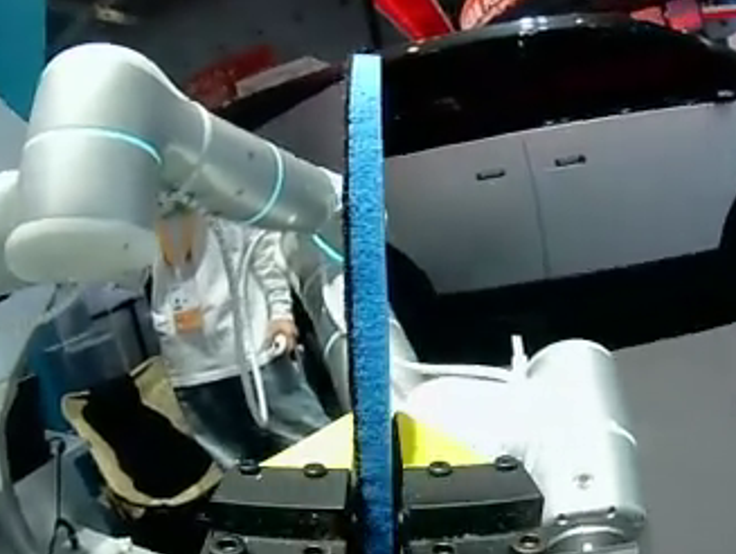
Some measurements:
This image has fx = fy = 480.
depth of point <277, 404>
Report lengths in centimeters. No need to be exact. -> 131 cm
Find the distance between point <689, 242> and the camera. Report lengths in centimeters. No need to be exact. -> 210 cm
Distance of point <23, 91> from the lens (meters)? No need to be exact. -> 1.85 m
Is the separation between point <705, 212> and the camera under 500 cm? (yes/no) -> yes
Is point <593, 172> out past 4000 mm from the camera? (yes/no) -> no
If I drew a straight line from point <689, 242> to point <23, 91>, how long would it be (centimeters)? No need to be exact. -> 357 cm
